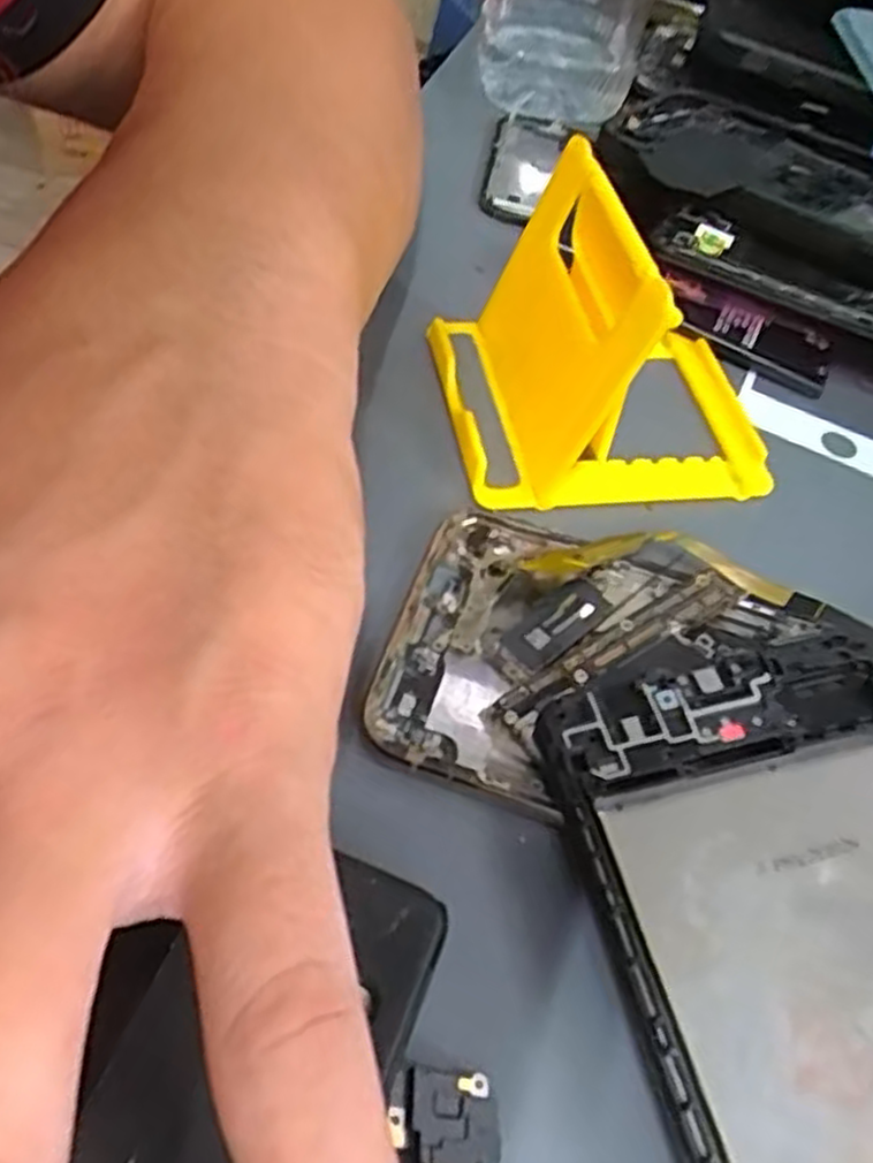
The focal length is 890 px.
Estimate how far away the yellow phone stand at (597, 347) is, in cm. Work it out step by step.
Opposite edges: (563, 147), (768, 494)
Physical size ~ 10.1 cm
Size in pixels = sqrt((768 - 563)**2 + (494 - 147)**2) = 403 px
Depth = focal length * physical size / size in pixels = 890 * 10.1 / 403 = 22.3 cm
